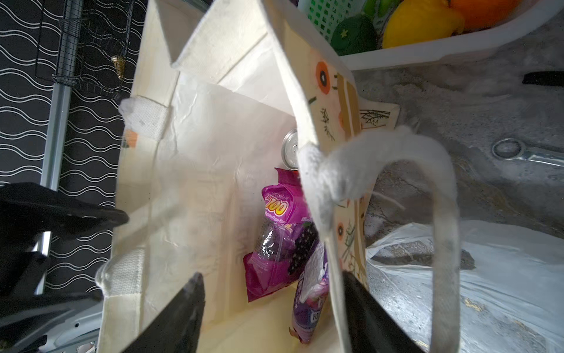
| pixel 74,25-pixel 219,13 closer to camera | Pixel 219,13. |
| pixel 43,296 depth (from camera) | 13.4 cm. |
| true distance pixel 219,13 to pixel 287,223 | 21.0 cm. |
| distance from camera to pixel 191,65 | 14.2 cm. |
